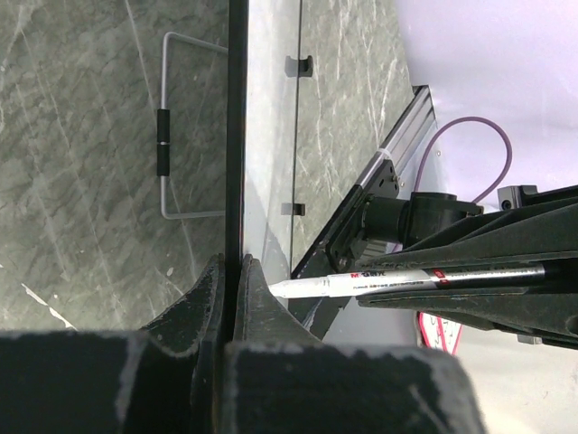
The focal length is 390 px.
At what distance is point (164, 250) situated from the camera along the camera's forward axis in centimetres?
33.3

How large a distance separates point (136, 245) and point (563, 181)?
2.379ft

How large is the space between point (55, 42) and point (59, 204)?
0.356 ft

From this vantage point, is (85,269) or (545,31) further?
(545,31)

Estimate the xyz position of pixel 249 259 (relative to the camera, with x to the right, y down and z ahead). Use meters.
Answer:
(-0.013, 0.014, 0.131)

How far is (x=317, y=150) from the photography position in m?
0.49

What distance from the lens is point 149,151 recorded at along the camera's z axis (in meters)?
0.31

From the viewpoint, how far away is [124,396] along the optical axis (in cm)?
3.7

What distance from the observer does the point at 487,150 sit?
744 millimetres

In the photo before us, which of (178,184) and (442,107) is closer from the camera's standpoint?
(178,184)

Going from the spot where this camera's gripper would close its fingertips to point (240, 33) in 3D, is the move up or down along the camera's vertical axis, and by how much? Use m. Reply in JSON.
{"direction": "up", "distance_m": 0.074}

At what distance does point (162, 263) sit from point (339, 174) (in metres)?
0.28

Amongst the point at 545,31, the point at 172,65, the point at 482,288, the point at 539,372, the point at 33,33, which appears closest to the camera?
the point at 482,288

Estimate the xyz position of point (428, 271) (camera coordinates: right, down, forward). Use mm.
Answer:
(61, 24, 176)

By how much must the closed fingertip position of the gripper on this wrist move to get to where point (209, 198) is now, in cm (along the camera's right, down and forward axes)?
(-5.7, -3.6, 21.7)

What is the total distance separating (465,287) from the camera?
17.2 cm

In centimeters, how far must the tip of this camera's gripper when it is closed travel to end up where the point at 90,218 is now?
18.4

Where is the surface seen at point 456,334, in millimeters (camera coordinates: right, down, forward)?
(399, 280, 966)

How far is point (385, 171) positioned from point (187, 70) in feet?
1.23

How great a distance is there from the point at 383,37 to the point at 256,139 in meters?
0.52

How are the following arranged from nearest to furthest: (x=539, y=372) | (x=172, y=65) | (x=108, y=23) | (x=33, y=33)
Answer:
(x=33, y=33) < (x=108, y=23) < (x=172, y=65) < (x=539, y=372)

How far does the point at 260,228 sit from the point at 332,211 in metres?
0.38

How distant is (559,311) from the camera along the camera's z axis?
0.498ft

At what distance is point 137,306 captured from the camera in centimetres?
31.8

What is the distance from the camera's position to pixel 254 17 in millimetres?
123

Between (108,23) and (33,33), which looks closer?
(33,33)

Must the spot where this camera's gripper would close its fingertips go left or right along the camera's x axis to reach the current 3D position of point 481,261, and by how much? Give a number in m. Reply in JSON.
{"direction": "right", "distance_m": 0.097}
